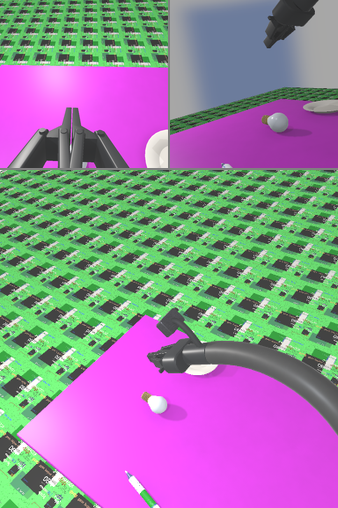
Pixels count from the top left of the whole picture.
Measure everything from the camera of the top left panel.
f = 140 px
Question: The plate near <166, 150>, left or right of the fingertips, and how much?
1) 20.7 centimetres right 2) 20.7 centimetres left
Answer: 1

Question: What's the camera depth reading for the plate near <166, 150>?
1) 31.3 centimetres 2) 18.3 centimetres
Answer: 1

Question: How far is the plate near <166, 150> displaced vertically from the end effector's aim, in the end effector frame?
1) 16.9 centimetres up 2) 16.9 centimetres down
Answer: 2

